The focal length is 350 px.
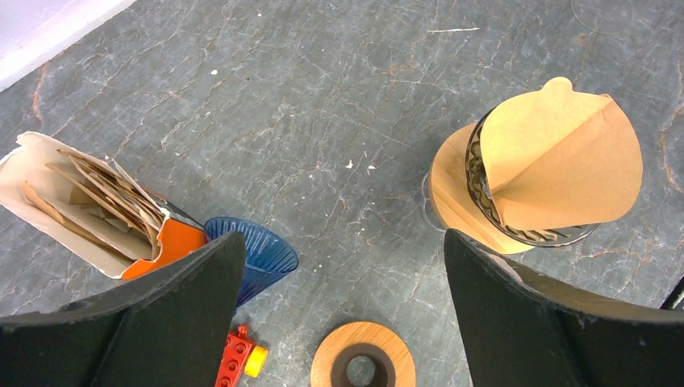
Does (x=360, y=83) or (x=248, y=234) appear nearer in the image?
(x=248, y=234)

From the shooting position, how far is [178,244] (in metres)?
0.276

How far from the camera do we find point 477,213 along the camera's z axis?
0.971 feet

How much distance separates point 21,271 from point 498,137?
0.477 m

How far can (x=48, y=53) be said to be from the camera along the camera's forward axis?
42.2 cm

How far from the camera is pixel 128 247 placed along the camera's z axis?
0.280m

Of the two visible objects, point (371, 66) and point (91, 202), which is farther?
point (371, 66)

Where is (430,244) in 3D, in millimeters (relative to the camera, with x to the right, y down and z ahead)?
(91, 55, 384)

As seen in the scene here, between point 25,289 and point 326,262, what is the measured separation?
1.024 ft

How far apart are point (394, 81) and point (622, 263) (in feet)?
1.092

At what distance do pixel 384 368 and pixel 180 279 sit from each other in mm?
292

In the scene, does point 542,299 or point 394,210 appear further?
point 394,210

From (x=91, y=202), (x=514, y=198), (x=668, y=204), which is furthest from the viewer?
(x=668, y=204)

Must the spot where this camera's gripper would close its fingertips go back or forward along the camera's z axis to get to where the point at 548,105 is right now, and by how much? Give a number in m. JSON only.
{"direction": "forward", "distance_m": 0.087}

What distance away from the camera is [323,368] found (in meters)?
0.328

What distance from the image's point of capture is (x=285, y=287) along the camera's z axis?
1.207ft

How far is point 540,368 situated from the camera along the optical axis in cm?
7.5

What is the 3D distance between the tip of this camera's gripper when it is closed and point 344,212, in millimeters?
240

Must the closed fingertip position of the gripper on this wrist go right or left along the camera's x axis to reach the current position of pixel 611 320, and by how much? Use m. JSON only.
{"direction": "right", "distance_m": 0.044}

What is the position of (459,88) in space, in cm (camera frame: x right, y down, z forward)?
(13.9, -13.2, 43.2)

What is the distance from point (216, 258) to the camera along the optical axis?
11.6 centimetres

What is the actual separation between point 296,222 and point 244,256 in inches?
9.28

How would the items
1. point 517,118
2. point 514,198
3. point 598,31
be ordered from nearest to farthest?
point 517,118 < point 514,198 < point 598,31

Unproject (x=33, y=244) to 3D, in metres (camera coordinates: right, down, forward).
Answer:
(-0.335, 0.054, 0.369)

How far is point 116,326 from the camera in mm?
66

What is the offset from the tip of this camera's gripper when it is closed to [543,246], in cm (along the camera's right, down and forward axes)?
(13.6, 1.7, 8.9)

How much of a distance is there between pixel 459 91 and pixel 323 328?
320mm
